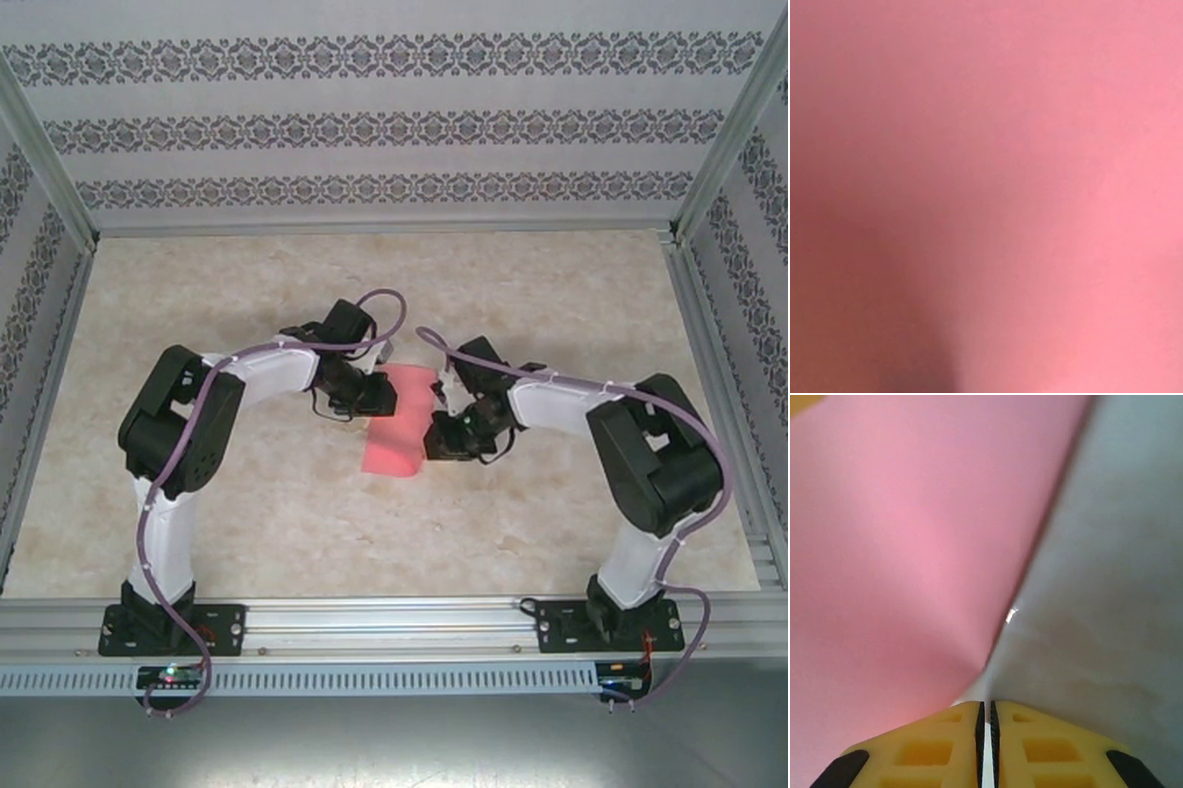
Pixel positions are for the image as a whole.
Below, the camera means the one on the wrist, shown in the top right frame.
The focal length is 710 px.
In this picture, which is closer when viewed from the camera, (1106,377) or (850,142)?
(850,142)

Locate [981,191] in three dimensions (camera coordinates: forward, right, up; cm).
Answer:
(9.1, -0.1, 0.1)

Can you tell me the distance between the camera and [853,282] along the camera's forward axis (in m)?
0.08

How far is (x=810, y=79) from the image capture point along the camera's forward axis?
0.07 metres

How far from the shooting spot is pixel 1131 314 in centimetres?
11.3

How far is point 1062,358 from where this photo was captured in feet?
0.35

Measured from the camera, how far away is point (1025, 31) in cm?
8.9

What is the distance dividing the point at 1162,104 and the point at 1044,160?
0.02 metres

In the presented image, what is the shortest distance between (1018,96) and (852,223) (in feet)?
0.09

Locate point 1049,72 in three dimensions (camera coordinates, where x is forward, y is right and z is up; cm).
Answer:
(9.3, 0.8, 1.6)

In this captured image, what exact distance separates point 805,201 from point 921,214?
15 mm

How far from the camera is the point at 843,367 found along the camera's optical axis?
86mm

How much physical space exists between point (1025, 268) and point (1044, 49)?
1.17 inches

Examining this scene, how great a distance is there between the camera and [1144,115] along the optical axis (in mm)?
104

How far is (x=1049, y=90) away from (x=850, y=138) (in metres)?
0.03

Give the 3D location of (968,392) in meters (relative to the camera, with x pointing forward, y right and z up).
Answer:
(0.098, -0.003, -0.027)

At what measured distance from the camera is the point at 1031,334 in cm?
10.2

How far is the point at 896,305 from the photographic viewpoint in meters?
0.09

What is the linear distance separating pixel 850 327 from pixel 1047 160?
34 millimetres
